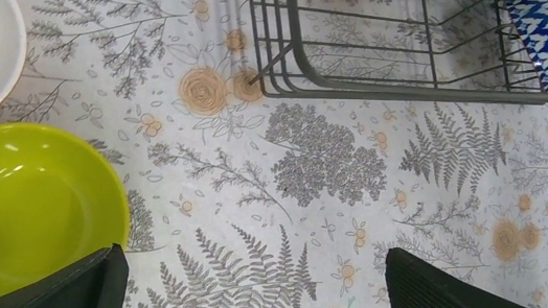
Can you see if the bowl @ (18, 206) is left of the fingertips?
Yes.
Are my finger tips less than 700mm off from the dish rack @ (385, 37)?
Yes.
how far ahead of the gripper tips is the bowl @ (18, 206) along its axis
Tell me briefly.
About 97mm.
